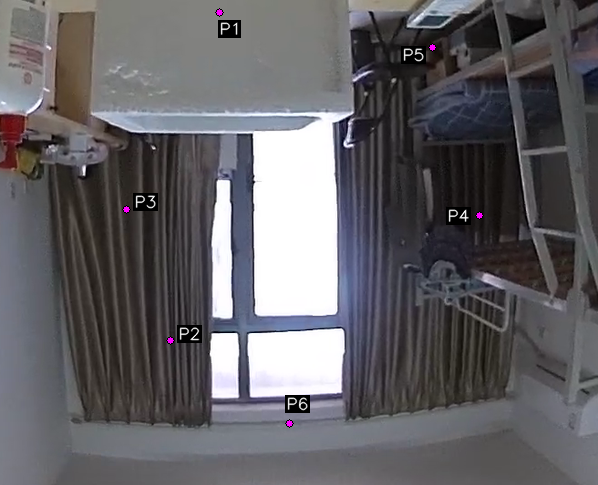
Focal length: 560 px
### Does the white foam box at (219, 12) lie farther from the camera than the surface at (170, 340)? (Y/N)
N

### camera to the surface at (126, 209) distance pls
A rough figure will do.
The camera is 3.7 m from the surface at (126, 209).

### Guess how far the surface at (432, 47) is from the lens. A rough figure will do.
Estimated at 3.3 m.

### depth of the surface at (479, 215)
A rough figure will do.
About 4.0 m.

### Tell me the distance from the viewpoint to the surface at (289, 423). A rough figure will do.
Depth: 4.1 m.

